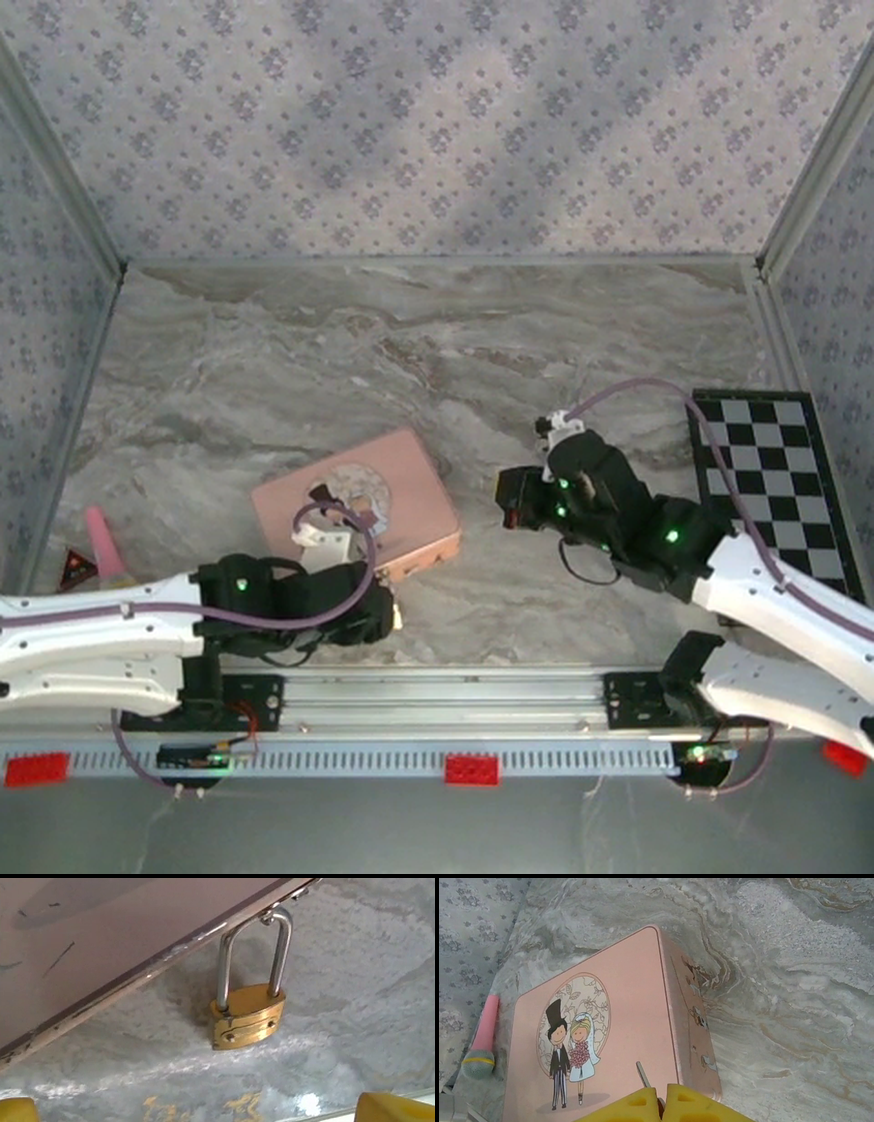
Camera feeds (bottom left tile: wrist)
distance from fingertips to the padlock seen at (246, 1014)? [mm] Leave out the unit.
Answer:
77
